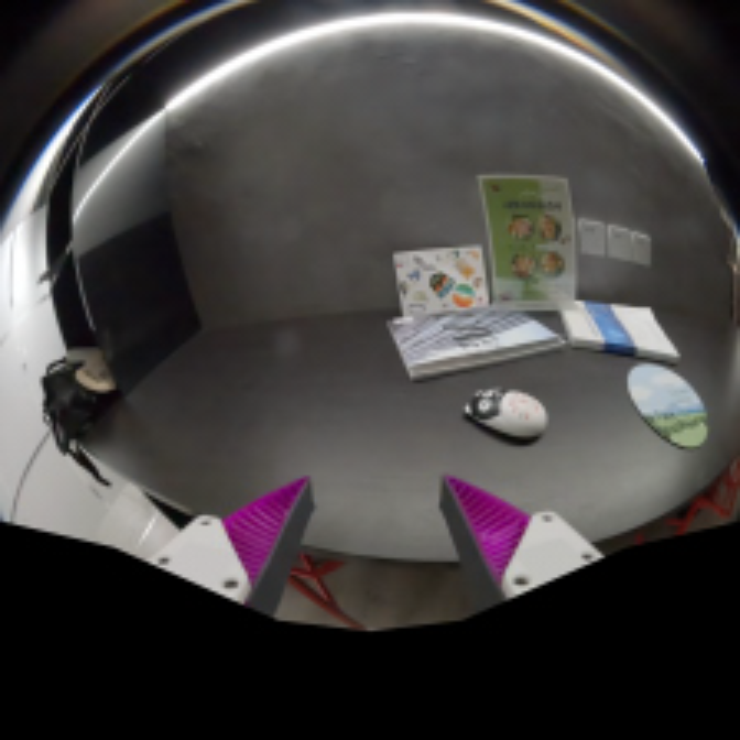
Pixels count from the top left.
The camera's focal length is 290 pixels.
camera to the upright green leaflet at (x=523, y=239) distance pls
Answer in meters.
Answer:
Approx. 0.510 m
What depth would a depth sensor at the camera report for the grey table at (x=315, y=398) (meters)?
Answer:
Approx. 0.446 m
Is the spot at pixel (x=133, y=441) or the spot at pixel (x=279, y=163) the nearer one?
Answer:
The spot at pixel (x=133, y=441)
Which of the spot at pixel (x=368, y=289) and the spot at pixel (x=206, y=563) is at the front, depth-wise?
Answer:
The spot at pixel (x=206, y=563)
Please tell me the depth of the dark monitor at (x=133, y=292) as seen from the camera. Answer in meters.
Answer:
Approx. 0.589 m
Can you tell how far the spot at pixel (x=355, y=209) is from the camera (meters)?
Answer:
Approx. 0.619 m
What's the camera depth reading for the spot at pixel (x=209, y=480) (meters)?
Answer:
Approx. 0.312 m
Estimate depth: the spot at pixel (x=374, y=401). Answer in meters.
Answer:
Approx. 0.414 m
